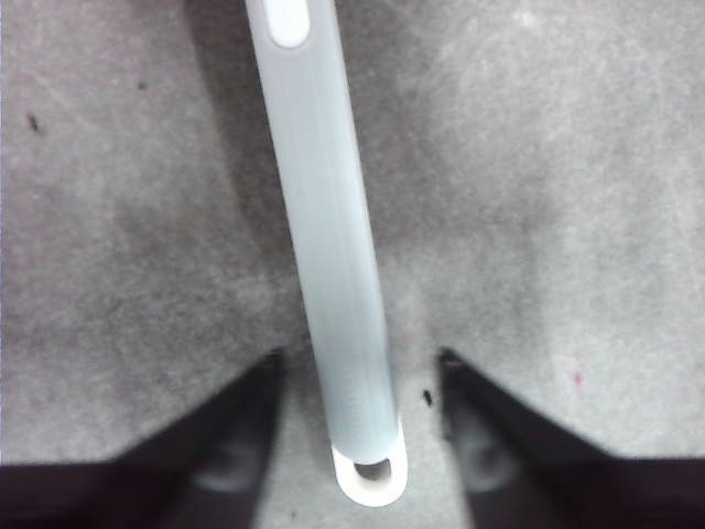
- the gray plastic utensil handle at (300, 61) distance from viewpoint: 11.1 centimetres
